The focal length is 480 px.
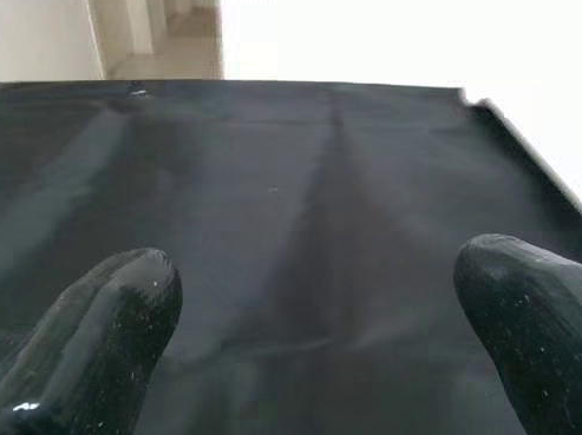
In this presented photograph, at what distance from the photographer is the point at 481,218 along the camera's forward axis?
0.315 meters

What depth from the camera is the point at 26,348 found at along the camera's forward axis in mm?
64

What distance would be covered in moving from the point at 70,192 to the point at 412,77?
0.350m

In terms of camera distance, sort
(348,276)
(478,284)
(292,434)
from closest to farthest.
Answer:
1. (478,284)
2. (292,434)
3. (348,276)

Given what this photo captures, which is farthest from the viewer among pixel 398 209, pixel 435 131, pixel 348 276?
pixel 435 131

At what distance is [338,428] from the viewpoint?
0.625 ft

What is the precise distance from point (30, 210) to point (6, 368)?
10.80 inches

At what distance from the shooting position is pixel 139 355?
7.6cm

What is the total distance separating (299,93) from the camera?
0.479 meters

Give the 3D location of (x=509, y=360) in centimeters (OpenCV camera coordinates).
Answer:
(3.7, 2.4, 8.2)

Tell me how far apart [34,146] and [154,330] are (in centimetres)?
34.6

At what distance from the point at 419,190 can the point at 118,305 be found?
29.4cm

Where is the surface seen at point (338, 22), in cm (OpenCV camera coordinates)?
(4.6, -18.8, 46.2)

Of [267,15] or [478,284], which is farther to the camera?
[267,15]

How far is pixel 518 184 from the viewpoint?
13.91 inches

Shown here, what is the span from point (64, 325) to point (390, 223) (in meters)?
0.258

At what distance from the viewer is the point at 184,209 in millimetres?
309

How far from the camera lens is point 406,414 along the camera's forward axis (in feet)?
0.643

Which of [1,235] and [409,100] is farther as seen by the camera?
[409,100]

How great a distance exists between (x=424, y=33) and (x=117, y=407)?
18.75 inches

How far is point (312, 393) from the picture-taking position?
0.203 meters

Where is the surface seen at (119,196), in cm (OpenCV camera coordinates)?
(-11.4, -1.4, 31.9)

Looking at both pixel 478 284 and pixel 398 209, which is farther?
pixel 398 209
